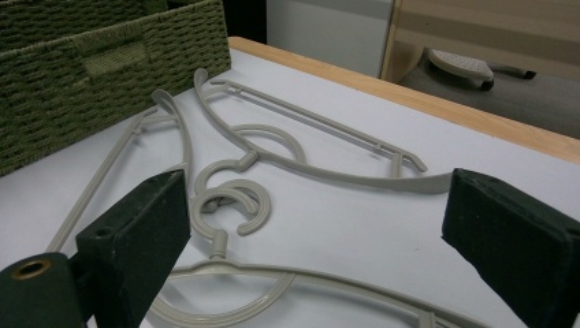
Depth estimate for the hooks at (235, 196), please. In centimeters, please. Approx. 30.6 cm.
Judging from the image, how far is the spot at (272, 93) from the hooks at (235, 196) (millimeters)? Approx. 223 mm.
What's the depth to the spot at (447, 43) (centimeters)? Approx. 127.1 cm.
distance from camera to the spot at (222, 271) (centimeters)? Approx. 23.9 cm.
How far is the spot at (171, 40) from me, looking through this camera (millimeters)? Approx. 436 mm.
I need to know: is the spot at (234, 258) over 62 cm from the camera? No.
